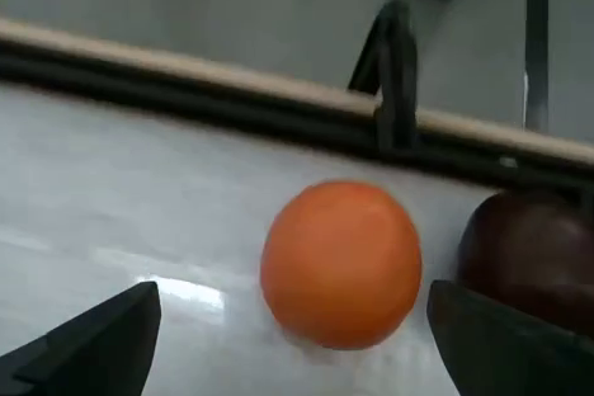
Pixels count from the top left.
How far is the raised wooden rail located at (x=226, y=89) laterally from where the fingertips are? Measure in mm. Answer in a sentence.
Seen from the wrist camera, the raised wooden rail located at (x=226, y=89) is offset from the fingertips by 29 millimetres left.

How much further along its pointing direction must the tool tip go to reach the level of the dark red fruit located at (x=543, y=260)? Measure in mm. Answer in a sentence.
The forward distance from the fingertips along the approach axis to the dark red fruit located at (x=543, y=260) is 72 millimetres.

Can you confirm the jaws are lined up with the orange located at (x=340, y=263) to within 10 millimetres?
No.

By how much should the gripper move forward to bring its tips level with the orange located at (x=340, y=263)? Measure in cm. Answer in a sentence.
The axial distance from the jaws to the orange located at (x=340, y=263) is 6.2 centimetres.

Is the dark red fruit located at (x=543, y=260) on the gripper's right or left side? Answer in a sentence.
From the hand's current position, the dark red fruit located at (x=543, y=260) is to the right.

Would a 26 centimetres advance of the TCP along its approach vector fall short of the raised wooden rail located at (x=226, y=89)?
No.

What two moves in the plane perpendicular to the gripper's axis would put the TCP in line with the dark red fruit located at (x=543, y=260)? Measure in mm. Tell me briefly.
You'd move 119 millimetres right and 22 millimetres down.

